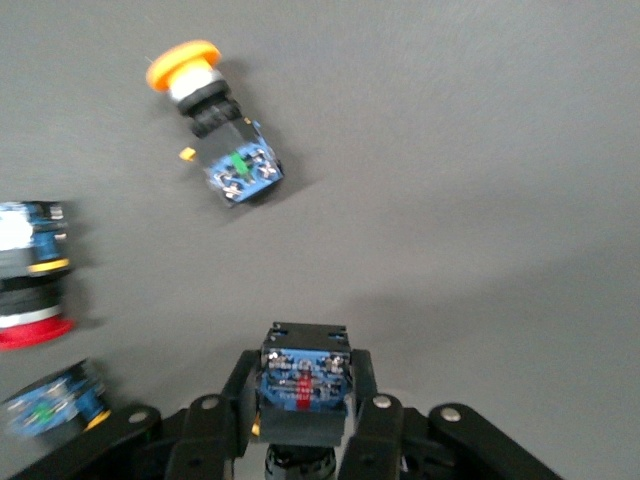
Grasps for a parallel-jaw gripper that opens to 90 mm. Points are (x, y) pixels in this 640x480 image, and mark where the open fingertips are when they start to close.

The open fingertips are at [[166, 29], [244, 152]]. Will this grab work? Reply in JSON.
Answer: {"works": false, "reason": "finger_hits_object"}

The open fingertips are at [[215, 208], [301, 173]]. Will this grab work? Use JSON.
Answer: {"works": true}

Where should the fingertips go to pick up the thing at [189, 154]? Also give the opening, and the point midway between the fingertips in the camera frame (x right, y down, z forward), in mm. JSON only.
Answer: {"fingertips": [[157, 175], [296, 101]], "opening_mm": 88, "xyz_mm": [-54, -57, 214]}

